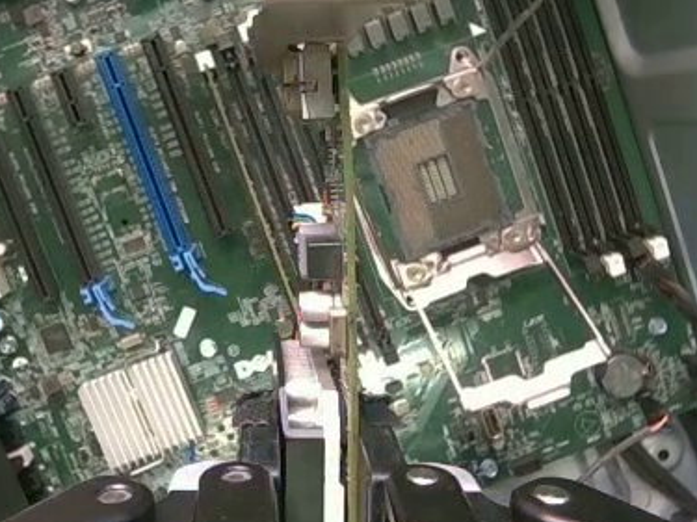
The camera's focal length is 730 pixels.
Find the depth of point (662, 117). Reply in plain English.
Relative to the camera, point (662, 117) sits at a depth of 314mm.
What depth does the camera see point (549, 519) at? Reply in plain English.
Point (549, 519) sits 103mm from the camera.
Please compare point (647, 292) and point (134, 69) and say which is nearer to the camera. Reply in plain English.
In this photo, of point (647, 292) and point (134, 69), the one closer to the camera is point (134, 69).
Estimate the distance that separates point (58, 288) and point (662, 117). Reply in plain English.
As the crow flies, point (58, 288) to point (662, 117) is 267mm.
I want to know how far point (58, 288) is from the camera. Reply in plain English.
From the viewpoint of this photo, point (58, 288) is 311mm away.
